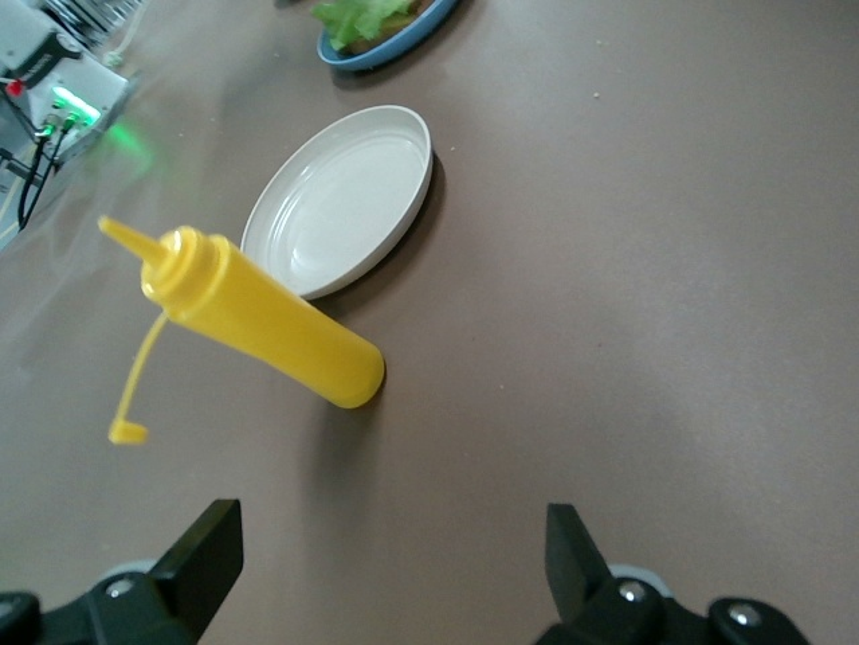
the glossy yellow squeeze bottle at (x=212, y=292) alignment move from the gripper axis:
3.3 inches to the left; 2.6 inches up.
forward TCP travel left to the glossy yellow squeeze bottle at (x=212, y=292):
2.7 inches.
